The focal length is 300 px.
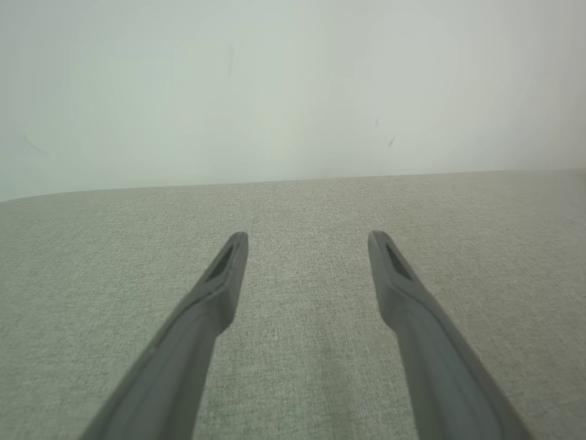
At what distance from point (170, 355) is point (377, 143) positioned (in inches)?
21.11

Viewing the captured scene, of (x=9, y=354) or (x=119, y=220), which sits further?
(x=119, y=220)

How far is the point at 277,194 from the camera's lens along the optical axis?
1.105 ft

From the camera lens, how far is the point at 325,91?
48.8cm

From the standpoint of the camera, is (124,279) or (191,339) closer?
(191,339)

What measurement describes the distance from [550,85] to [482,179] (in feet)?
1.080

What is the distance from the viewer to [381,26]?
45.2 centimetres

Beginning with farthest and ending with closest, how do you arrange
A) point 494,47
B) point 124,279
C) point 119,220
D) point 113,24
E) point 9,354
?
point 494,47, point 113,24, point 119,220, point 124,279, point 9,354

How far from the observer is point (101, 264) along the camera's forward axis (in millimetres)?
228

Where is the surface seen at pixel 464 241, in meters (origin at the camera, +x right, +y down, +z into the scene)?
(0.146, 0.018, 0.246)

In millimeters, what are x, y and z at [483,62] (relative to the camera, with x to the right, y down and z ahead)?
(321, -268, 491)

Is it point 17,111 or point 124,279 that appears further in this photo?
point 17,111

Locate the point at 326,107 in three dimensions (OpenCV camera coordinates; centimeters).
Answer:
(5.6, -18.7, 49.9)

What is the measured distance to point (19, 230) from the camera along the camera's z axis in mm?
285

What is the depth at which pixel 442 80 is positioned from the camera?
1.634ft

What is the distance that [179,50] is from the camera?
43.9cm

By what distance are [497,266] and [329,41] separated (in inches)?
15.73

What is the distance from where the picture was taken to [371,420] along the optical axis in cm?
13.2

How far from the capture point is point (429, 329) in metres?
0.068

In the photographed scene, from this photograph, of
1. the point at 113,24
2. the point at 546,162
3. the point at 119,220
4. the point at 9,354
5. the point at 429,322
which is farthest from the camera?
the point at 546,162

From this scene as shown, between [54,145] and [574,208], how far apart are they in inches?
28.11

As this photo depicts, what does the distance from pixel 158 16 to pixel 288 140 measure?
0.822ft

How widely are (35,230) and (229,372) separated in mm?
258
